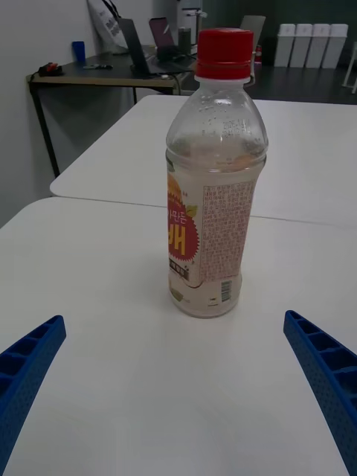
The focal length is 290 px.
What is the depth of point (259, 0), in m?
3.76
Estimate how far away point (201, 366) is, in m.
0.23
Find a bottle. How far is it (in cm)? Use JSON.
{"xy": [215, 156], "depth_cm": 17.0}
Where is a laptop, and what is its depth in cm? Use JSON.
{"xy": [140, 65], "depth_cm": 154.9}
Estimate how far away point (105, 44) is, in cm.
214.4
